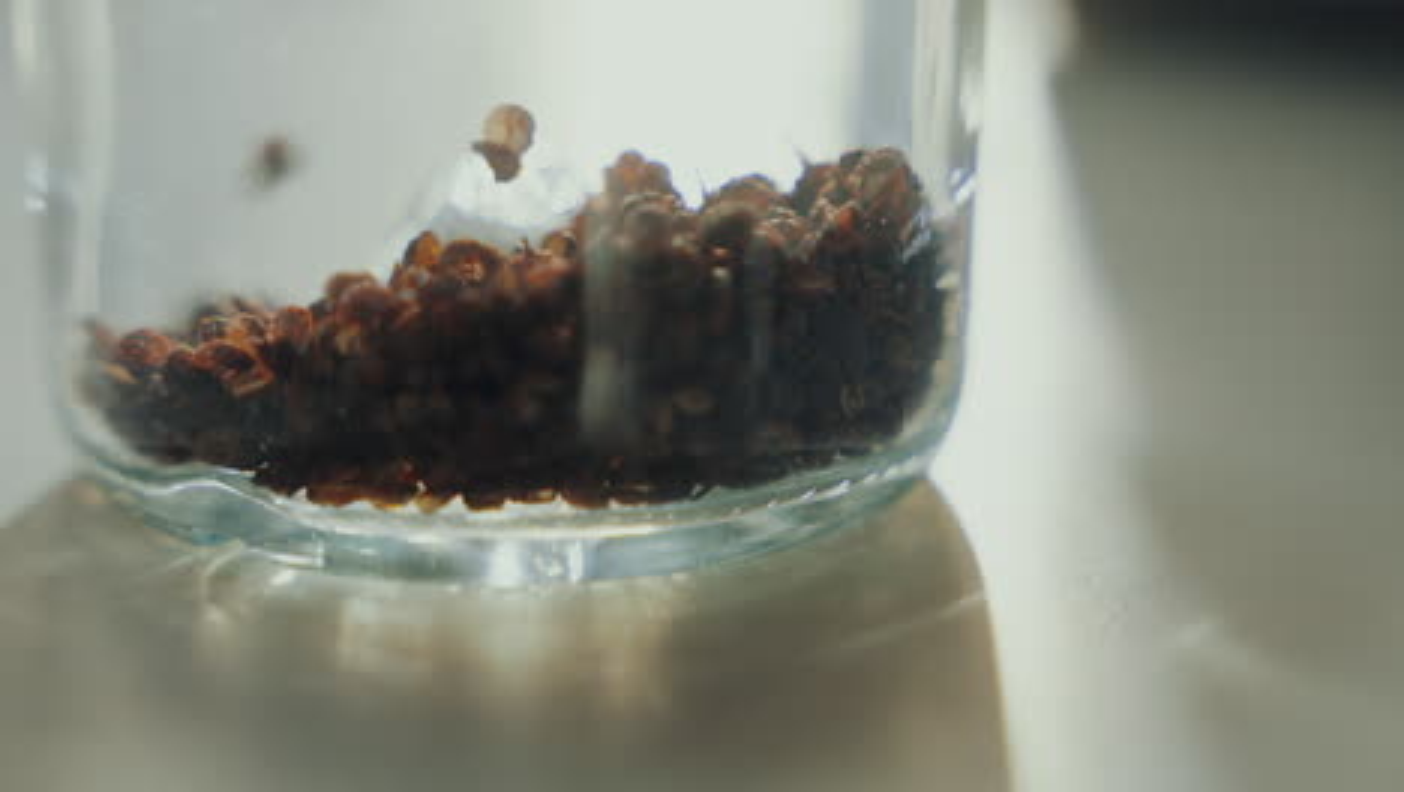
Measured in 3D, the distance from the glass jar base at (511, 529) to the spot at (730, 52) is 3.9 centimeters.
Seen from the camera, the glass jar base lies at a depth of 16.3 centimeters.
Taking depth into account, the spot at (1174, 679) and the spot at (1054, 559) are 2.2 centimeters apart.
The camera is separated from the spot at (1054, 559) by 18.0 centimeters.
The distance between the lens and the spot at (1174, 679) is 16.1 centimeters.
Relative to the camera, the spot at (730, 52) sits at a depth of 17.0 centimeters.
Looking through the camera, the spot at (223, 28) is about 16.8 centimeters away.
